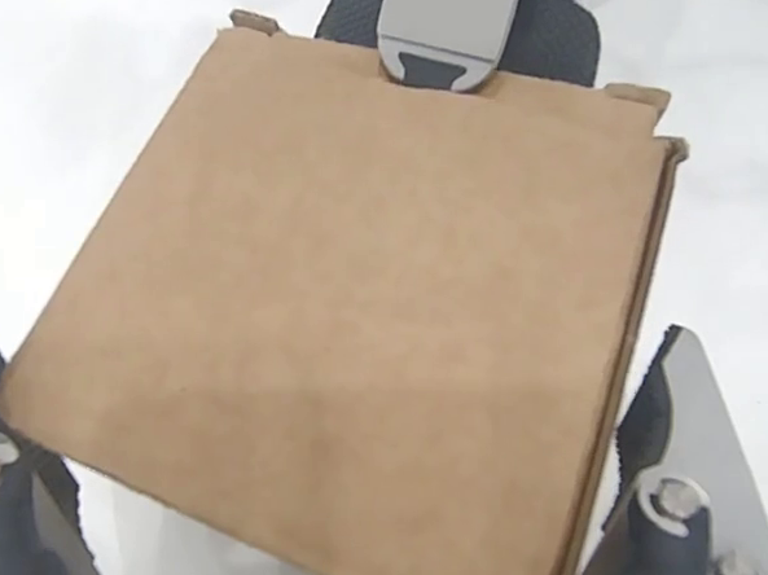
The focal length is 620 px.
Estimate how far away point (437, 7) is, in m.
0.10
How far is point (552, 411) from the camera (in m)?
0.08
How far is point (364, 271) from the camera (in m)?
0.09
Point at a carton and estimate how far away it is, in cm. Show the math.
Pixel: (352, 360)
Edges: (87, 238), (624, 381)
Span in pixels = sqrt((624 - 87)^2 + (381 - 238)^2) = 556 px
Real span ≈ 8.3 cm
Depth = focal length * real span / span in pixels = 620 * 8.3 / 556 = 9.3 cm
